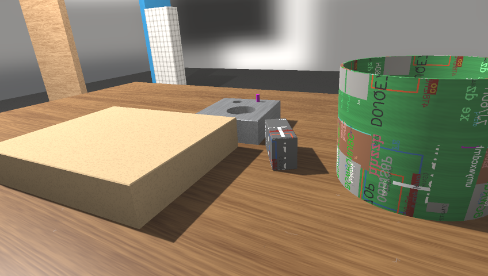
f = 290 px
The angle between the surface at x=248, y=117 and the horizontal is 1 deg.
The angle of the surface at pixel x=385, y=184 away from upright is 2 deg.
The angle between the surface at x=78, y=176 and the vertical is 0 deg.
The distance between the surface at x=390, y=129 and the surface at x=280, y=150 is 10.8 centimeters.
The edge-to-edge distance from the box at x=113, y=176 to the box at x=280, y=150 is 3.4 centimeters.
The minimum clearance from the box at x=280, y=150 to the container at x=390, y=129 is 3.7 centimeters.
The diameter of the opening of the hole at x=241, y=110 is 4.1 centimeters.
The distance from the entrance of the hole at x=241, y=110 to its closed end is 1.0 centimeters.
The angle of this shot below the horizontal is 21 deg.
